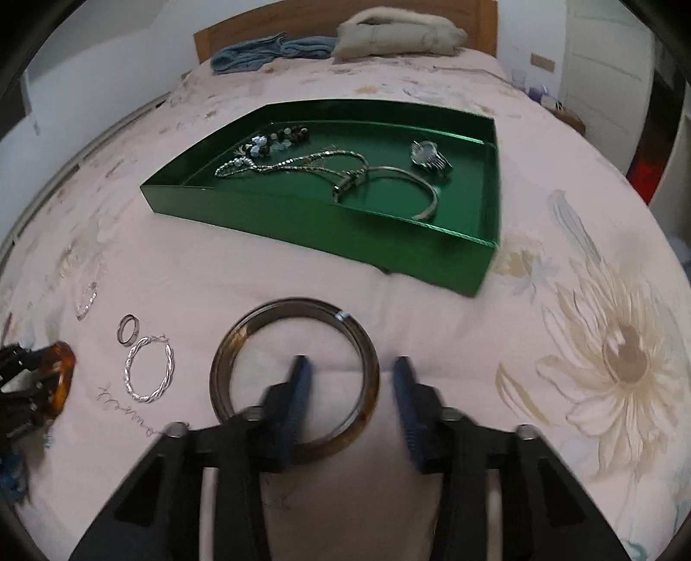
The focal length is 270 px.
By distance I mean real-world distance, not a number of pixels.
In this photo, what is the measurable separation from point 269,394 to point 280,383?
0.049 feet

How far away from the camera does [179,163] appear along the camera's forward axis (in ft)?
0.72

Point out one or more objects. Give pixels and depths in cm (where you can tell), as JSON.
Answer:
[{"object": "dark brown bangle", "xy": [369, 358]}, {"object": "watch", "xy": [427, 156], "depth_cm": 18.6}, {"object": "small ring", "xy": [128, 329]}, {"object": "green tray", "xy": [319, 220], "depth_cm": 13.1}]

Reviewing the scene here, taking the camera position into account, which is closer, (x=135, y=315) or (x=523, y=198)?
(x=135, y=315)

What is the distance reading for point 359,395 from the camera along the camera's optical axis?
100 millimetres

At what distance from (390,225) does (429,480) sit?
0.11m

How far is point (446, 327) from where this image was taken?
0.11 m

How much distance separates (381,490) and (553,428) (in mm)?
75

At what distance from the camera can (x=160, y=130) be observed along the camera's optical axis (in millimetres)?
516

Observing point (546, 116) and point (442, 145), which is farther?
point (546, 116)

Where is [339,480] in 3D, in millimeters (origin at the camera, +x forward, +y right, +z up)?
(81, -4, -69)

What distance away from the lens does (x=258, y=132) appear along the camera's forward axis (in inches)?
11.78

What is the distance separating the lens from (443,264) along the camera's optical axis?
0.12m

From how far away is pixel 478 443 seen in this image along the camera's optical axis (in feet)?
0.20

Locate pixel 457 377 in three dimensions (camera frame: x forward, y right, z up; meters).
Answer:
(0.100, 0.043, -0.034)

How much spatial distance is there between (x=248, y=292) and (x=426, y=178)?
0.502 feet

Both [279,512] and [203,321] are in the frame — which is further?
[203,321]

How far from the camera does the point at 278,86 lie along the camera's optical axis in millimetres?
552
